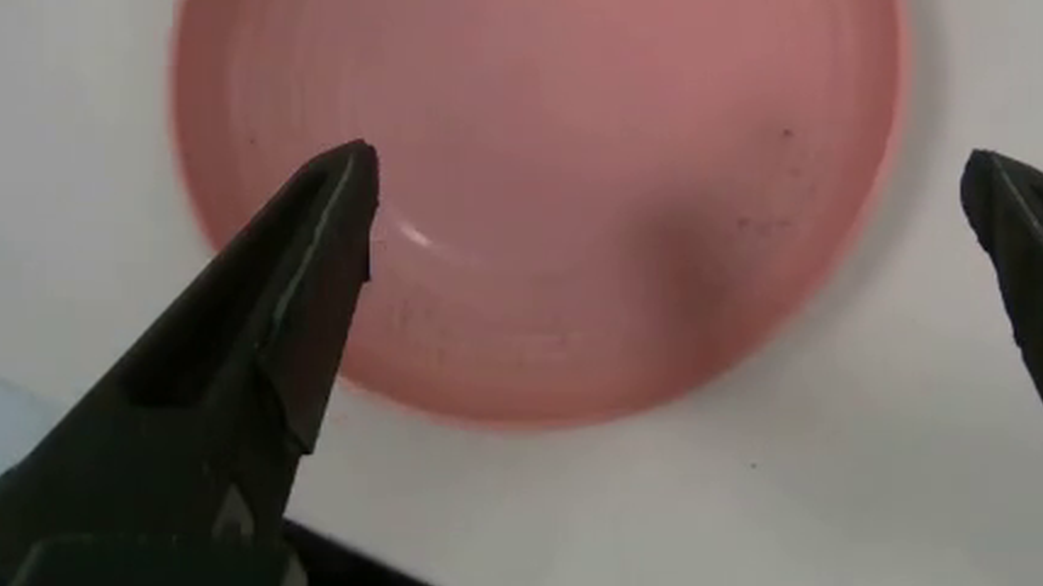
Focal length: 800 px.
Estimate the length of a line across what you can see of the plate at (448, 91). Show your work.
True span ≈ 19.3 cm
Edges: (173, 91), (900, 91)
Apparent span = 900 - 173 = 727 px
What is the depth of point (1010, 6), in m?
0.234
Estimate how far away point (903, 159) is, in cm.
22.5
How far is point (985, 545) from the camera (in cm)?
20.3
